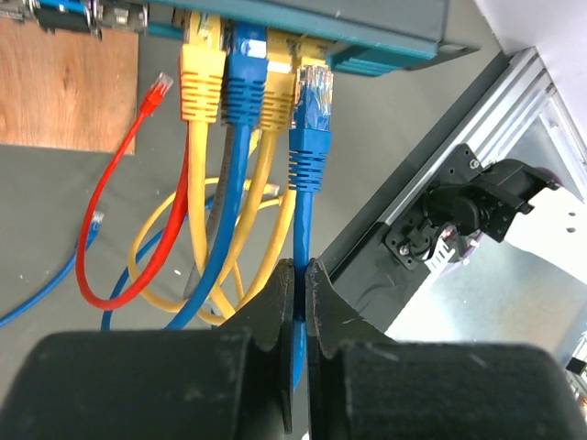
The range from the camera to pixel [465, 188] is 41.3 centimeters.
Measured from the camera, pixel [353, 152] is 46.6 centimeters away.
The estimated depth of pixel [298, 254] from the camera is 13.1 centimeters.
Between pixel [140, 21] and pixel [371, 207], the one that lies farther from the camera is pixel [371, 207].
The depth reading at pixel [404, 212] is 49.8 centimeters.
